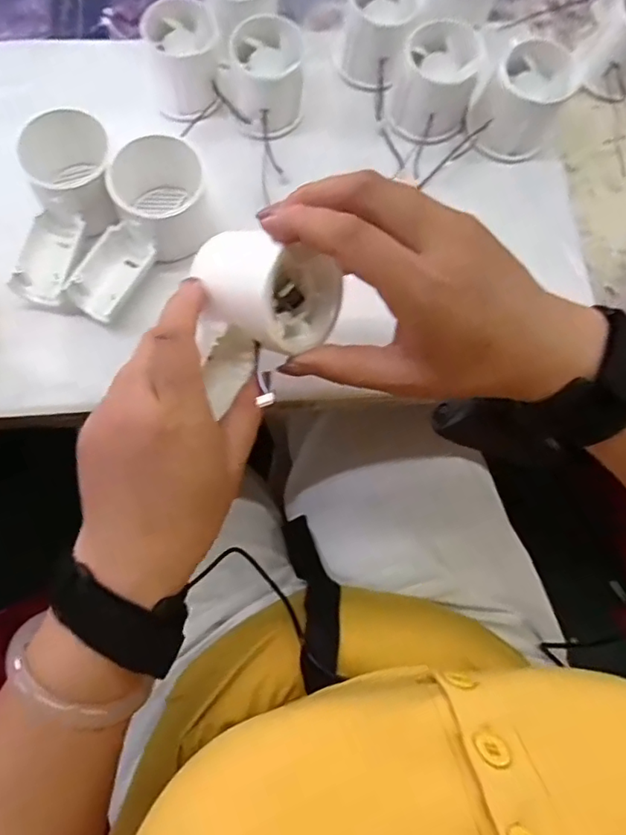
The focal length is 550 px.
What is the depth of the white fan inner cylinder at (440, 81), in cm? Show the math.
Opposite edges: (451, 18), (415, 141)
Actual size ≈ 8.9 cm
Apparent size = √((451 − 415)² + (141 − 18)²) = 128 px
Depth = focal length × actual size ÷ apparent size = 550 × 8.9 ÷ 128 = 38.2 cm
